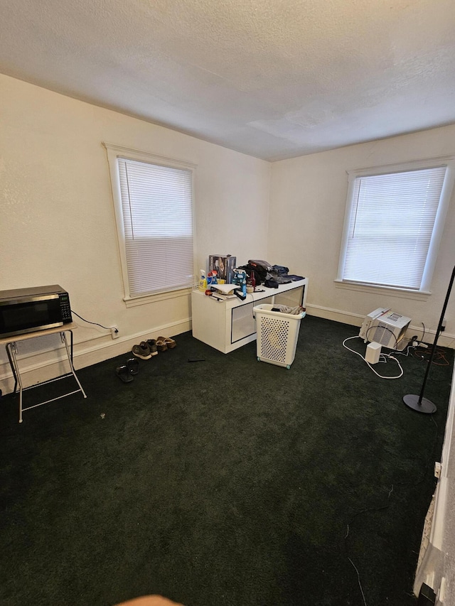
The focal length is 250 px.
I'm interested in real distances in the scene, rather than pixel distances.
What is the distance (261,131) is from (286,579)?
3.56 metres

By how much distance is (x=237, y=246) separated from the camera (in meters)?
3.94

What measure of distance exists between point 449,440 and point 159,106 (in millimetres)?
3250

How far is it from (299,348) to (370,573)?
2064 mm

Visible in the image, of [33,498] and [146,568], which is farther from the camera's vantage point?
[33,498]

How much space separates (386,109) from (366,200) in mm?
1195

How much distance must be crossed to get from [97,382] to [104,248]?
4.35 ft

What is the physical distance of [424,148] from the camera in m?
2.78

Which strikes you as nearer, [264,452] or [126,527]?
[126,527]

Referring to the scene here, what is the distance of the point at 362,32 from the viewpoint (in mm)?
1360

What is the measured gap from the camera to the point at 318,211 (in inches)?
148

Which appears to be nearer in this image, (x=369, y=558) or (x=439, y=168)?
(x=369, y=558)

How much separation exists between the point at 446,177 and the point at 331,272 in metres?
1.62

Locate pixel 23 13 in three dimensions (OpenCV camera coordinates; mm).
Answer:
(-1042, -1484, 1262)

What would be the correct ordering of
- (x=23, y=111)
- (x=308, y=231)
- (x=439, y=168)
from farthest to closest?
(x=308, y=231) > (x=439, y=168) > (x=23, y=111)

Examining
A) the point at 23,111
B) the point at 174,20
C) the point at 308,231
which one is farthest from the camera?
the point at 308,231

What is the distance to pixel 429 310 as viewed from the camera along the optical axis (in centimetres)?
303

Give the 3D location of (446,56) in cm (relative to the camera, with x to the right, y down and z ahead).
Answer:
(136, -154, 154)

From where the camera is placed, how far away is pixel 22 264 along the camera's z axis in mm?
2064

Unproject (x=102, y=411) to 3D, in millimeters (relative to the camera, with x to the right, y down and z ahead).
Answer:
(-1009, 875, 1984)

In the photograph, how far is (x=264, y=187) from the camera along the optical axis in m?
4.14

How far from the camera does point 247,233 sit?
405 centimetres

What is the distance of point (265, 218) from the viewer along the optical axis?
4324 mm
